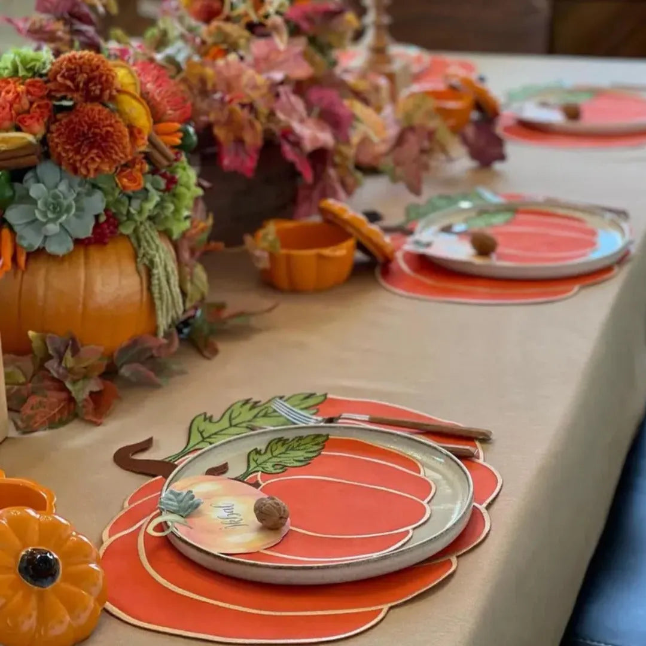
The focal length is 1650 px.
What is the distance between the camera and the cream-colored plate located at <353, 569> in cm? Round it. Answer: About 135 cm
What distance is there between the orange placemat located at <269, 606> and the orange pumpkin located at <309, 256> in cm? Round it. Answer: About 74 cm
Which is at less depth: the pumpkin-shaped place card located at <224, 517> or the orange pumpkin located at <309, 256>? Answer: The pumpkin-shaped place card
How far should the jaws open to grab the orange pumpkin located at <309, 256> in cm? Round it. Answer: About 10 cm
